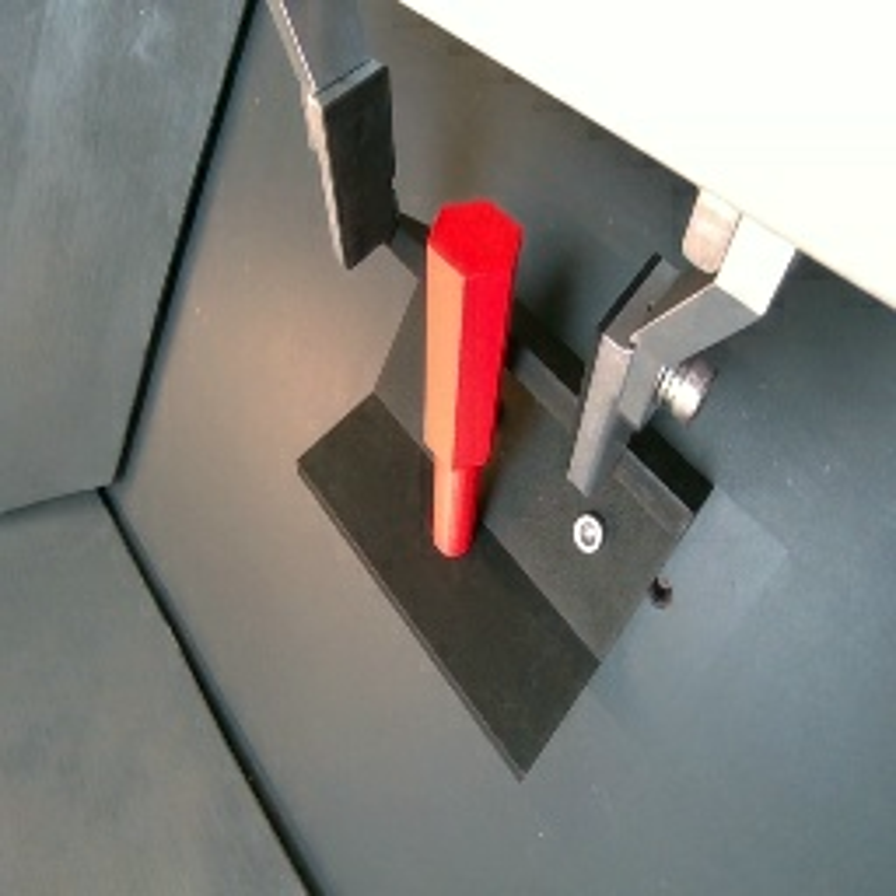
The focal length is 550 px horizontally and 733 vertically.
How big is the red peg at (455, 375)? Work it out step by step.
True span ≈ 9.1 cm
Edge pixels: (434, 524), (480, 202)
Span in the image = √((480 - 434)² + (524 - 202)²) = 325 px
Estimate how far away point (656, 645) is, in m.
0.18
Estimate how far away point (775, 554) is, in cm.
16.3
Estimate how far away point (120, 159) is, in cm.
28.0
